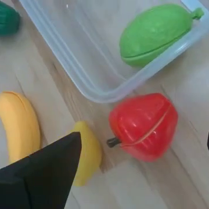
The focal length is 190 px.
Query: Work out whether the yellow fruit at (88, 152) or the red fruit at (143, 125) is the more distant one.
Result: The yellow fruit.
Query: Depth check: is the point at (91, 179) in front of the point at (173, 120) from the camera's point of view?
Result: No.
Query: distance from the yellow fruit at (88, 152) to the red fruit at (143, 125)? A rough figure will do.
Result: 6 centimeters.
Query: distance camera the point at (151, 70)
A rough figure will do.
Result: 13 centimeters.
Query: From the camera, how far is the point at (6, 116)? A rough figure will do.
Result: 22 centimeters.
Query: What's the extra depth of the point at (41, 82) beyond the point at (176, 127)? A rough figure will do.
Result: 6 centimeters.
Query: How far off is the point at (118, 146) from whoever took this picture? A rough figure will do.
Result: 21 centimeters.
